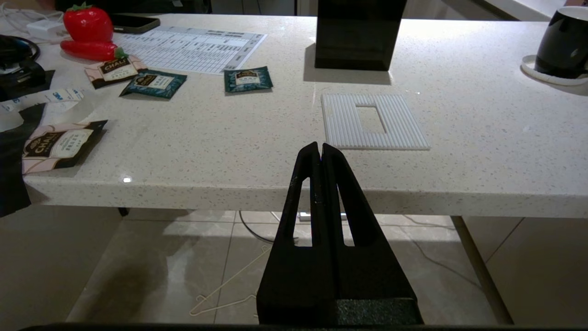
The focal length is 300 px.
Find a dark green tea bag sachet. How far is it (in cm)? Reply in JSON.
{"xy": [245, 79], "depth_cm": 48.6}
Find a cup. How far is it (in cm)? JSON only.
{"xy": [562, 53], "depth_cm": 48.8}
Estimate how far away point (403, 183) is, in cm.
32.7
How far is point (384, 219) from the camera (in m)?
1.355
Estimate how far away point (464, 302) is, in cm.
109.1
